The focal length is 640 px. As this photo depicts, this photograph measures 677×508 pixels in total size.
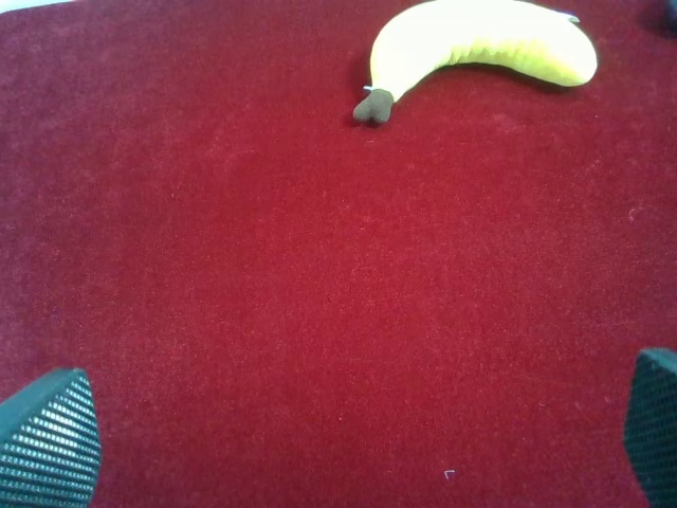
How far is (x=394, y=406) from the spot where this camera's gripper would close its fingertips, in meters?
0.26

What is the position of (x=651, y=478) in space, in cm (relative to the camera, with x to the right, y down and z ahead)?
(5.3, 3.8, 11.2)

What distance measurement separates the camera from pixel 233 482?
0.35 m

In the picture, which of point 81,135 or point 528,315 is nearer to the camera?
point 528,315

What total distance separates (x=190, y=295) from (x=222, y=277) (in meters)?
0.02

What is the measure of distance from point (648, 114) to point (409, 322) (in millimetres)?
247

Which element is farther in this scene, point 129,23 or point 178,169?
point 129,23

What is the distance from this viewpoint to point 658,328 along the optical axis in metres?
0.38

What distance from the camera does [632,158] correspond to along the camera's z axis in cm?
45.6

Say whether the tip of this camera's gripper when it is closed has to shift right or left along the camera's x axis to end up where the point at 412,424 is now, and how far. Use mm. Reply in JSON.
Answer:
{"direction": "right", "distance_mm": 36}

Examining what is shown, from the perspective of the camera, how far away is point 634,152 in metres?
0.46

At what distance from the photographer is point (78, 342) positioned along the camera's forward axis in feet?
1.32

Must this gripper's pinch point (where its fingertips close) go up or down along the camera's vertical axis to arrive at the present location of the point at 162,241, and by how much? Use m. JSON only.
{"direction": "up", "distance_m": 0.037}

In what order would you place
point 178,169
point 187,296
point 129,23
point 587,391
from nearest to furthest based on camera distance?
point 587,391 < point 187,296 < point 178,169 < point 129,23

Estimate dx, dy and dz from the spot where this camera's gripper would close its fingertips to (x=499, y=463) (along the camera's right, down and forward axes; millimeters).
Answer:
(81, 83, 227)

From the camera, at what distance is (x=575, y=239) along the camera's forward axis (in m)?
0.42

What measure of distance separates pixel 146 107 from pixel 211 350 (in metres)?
0.23

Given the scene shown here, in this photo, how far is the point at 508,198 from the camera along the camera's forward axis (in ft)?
1.46

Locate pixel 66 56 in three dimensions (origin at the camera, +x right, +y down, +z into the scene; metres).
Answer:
(-0.234, -0.169, 0.553)

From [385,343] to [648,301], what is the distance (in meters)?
0.16

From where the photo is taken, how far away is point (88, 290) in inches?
16.63

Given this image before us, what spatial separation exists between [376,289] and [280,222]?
0.08 m

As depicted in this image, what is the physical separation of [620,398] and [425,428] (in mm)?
110

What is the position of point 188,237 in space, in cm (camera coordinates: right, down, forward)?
(-10.4, -1.2, 44.1)

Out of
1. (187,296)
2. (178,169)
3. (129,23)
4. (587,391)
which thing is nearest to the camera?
(587,391)

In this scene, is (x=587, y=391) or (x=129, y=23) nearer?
(x=587, y=391)

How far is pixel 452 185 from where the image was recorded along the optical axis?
17.83 inches
